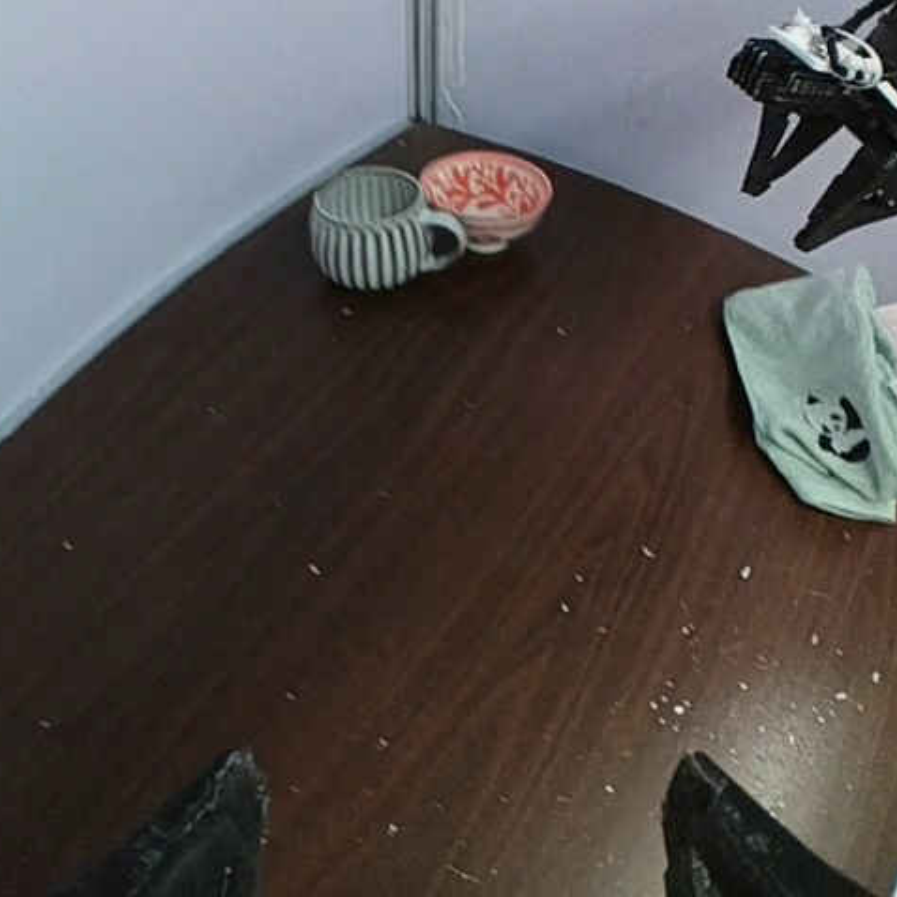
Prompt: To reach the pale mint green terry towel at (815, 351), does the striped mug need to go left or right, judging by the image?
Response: right

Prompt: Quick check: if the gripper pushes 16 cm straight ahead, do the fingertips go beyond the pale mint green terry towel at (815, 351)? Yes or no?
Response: No.

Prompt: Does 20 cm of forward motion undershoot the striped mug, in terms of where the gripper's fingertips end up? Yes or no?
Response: Yes.

